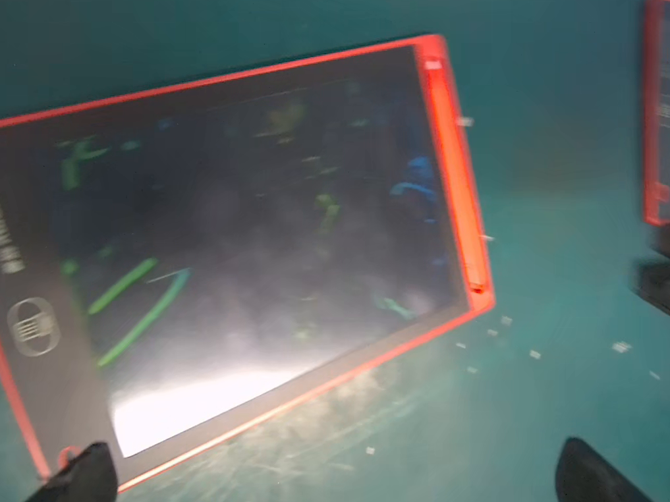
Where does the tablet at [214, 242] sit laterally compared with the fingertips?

0.053 metres left, roughly.

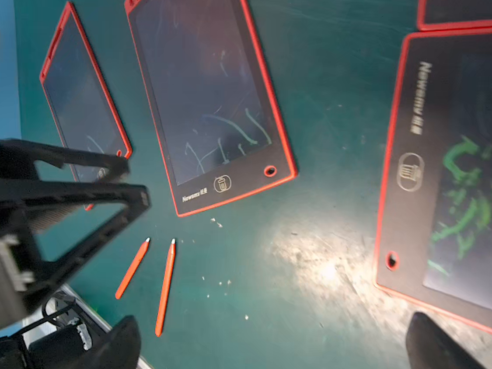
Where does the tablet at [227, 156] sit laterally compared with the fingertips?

0.040 metres left, roughly.

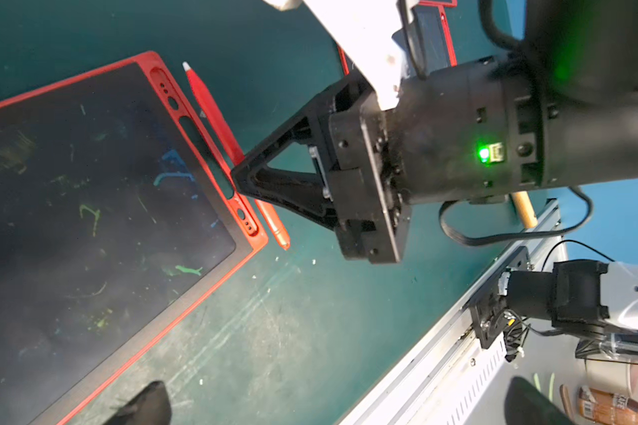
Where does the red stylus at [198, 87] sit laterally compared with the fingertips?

0.094 metres left, roughly.

